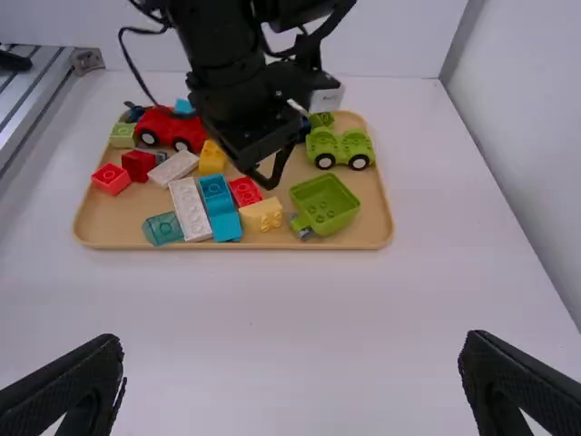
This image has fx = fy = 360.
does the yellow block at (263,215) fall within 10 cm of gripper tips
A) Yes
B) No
B) No
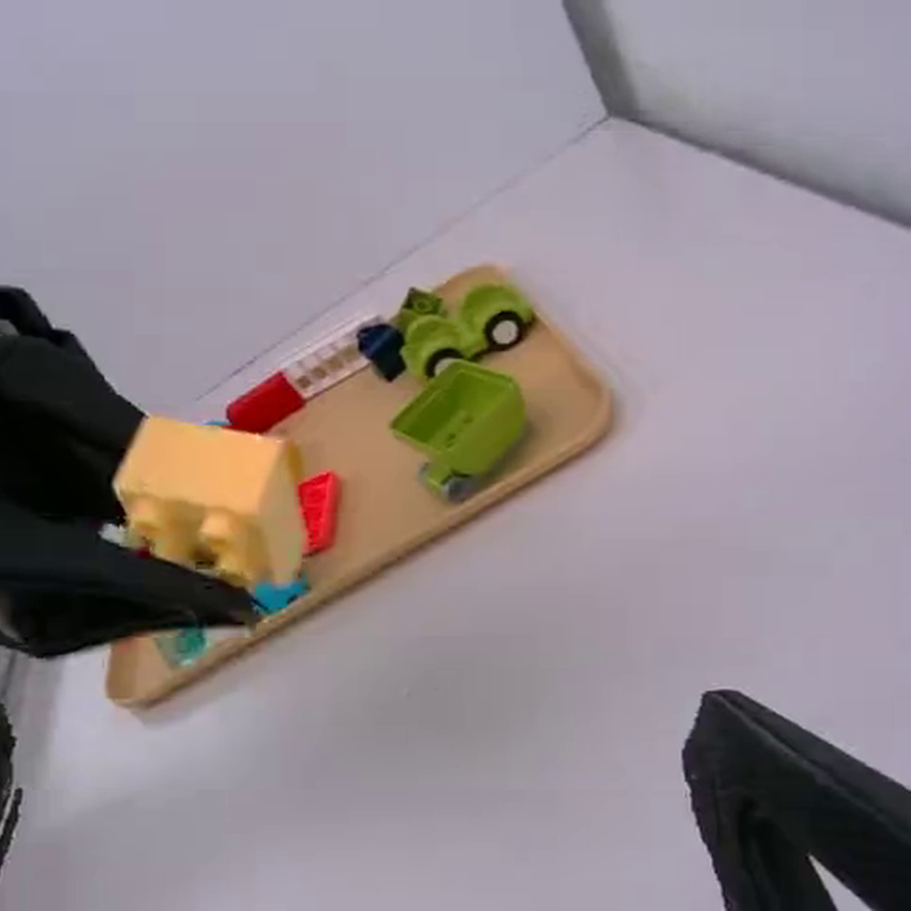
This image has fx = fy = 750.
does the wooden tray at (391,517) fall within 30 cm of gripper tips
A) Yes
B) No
B) No
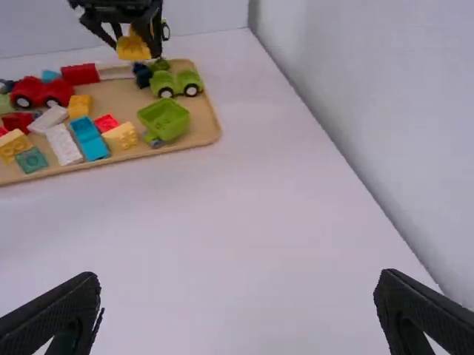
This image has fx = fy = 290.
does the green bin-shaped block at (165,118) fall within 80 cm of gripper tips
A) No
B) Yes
B) Yes
